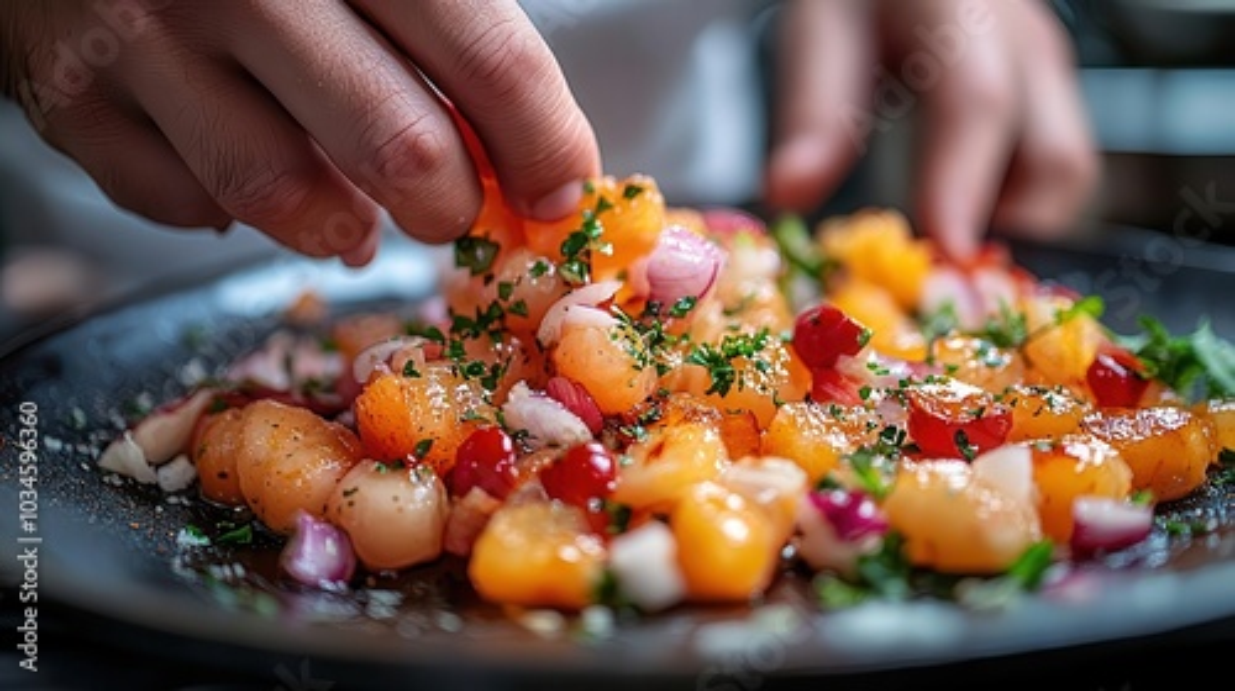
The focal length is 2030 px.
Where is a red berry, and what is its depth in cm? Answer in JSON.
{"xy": [957, 420], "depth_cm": 32.1}
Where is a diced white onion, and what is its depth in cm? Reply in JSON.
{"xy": [648, 566], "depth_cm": 28.0}
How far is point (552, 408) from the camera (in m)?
0.321
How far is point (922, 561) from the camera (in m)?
0.289
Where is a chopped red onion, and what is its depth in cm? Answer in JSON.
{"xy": [682, 265], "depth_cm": 34.5}
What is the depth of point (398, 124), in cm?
31.4
